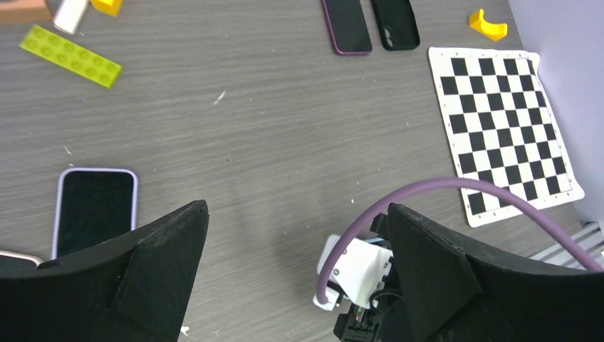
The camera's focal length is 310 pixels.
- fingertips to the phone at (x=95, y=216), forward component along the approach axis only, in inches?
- 3.8 in
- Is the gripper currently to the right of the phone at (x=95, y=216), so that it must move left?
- Yep
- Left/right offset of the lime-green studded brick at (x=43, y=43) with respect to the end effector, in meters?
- Left: 0.291 m
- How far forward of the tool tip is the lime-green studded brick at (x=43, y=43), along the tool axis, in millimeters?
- 254 mm
